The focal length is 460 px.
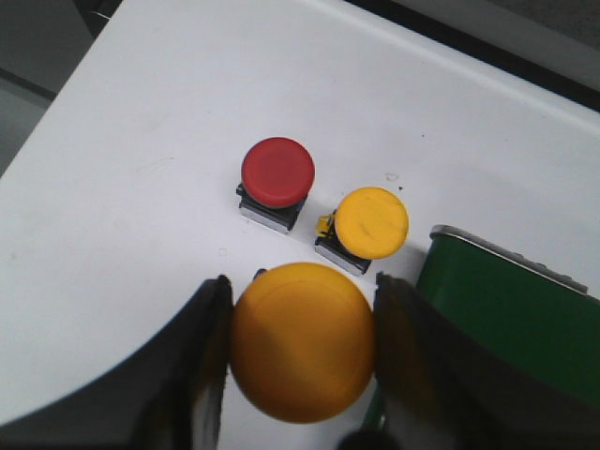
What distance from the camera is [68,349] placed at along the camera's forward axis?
0.276m

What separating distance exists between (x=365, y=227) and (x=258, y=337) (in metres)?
0.130

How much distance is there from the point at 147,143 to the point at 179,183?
0.117 ft

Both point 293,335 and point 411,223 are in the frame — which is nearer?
point 293,335

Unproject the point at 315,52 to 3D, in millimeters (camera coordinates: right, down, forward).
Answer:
(11, -113, 344)

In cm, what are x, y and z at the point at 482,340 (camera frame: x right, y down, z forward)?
(9.0, 6.8, 23.0)

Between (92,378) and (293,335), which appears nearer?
(293,335)

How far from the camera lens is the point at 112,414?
0.063 metres

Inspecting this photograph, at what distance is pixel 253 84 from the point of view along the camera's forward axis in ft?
1.090

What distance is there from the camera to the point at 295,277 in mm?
117

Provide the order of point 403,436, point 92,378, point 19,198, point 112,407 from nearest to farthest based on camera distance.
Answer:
point 112,407 < point 403,436 < point 92,378 < point 19,198

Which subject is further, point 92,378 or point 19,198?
point 19,198

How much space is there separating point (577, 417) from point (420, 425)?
3.2cm

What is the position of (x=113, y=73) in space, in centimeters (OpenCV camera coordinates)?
(-13.1, -9.1, 32.4)

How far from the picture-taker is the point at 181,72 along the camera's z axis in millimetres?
329

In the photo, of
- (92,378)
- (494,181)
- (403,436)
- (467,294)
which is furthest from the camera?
(494,181)

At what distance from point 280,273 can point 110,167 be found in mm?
227

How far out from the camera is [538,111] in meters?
0.348

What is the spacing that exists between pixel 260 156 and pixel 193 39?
148mm

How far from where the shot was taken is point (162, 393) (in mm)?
69

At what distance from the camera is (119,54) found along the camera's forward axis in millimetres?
328

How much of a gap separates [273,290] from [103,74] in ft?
0.883

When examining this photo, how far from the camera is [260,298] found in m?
0.116
